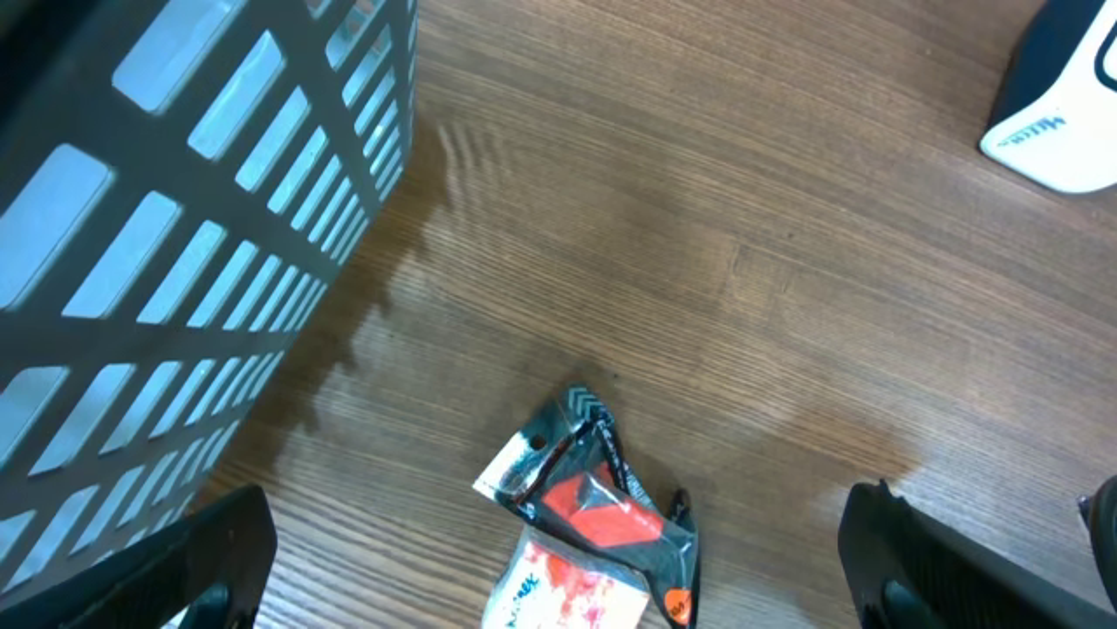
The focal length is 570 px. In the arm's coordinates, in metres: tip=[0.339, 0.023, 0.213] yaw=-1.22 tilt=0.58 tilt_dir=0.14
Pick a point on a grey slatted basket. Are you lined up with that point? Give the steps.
Grey slatted basket: pixel (206, 114)
Going straight down, the gripper lands at: (501, 420)
Offset right in the image ≈ -0.064 m
Offset up in the image ≈ 0.069 m
Image right, in the arm's axes = (cos(yaw), sin(yaw)) = (cos(-1.22), sin(-1.22)) = (0.344, -0.939)
Image up, in the arm's axes = (-sin(yaw), cos(yaw)) = (0.939, 0.344)
Move = offset right × image right + offset up × image up = -0.064 × (0.344, -0.939) + 0.069 × (0.939, 0.344) = (0.043, 0.084) m
New position = tip + move = (0.339, 0.023) + (0.043, 0.084) = (0.382, 0.107) m
Length of the move = √(0.043² + 0.084²) = 0.094 m
Lined up (within 0.02 m)? 0.094 ≥ 0.02, so no
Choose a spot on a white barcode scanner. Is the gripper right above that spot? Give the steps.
White barcode scanner: pixel (1049, 138)
Going straight down, the gripper lands at: (501, 420)
Offset right in the image ≈ 0.333 m
Offset up in the image ≈ 0.174 m
Image right, in the arm's axes = (cos(yaw), sin(yaw)) = (cos(-1.22), sin(-1.22)) = (0.344, -0.939)
Image up, in the arm's axes = (-sin(yaw), cos(yaw)) = (0.939, 0.344)
Move = offset right × image right + offset up × image up = 0.333 × (0.344, -0.939) + 0.174 × (0.939, 0.344) = (0.278, -0.253) m
New position = tip + move = (0.339, 0.023) + (0.278, -0.253) = (0.617, -0.230) m
Length of the move = √(0.278² + (-0.253)²) = 0.376 m
Lined up (within 0.02 m)? 0.376 ≥ 0.02, so no
